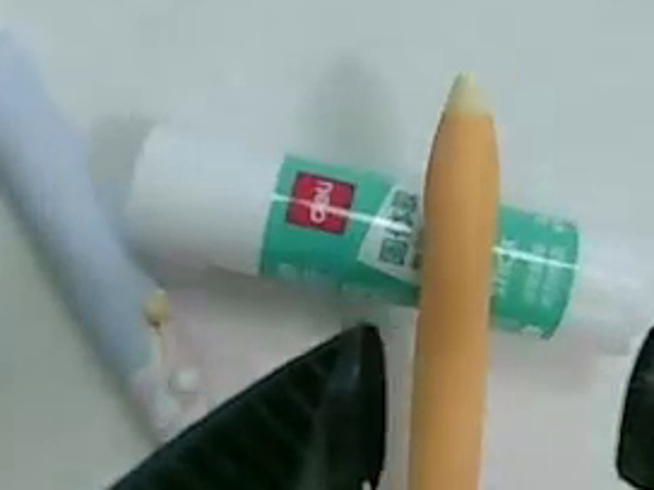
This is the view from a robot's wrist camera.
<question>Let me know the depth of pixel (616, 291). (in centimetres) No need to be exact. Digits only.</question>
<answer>19</answer>
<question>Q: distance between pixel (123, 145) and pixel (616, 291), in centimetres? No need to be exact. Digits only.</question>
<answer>9</answer>
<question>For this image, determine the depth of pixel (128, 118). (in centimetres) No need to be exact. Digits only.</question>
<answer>21</answer>
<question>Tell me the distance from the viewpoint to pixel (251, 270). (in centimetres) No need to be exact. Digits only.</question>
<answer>19</answer>
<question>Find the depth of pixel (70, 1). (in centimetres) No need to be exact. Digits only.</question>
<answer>21</answer>
